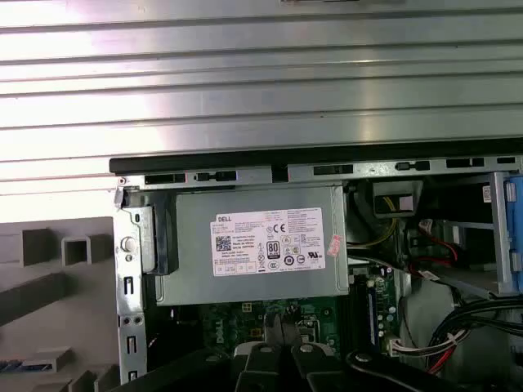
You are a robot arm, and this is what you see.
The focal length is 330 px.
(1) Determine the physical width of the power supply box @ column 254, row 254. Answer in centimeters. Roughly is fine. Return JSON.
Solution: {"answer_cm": 8}
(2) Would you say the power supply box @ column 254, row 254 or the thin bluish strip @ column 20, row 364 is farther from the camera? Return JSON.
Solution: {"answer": "thin bluish strip"}
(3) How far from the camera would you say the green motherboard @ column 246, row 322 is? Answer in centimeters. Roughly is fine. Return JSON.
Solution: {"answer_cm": 36}
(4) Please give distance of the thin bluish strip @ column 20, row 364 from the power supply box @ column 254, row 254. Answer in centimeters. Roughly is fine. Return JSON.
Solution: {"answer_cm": 32}
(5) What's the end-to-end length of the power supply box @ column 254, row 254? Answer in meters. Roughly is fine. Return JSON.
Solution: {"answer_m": 0.12}
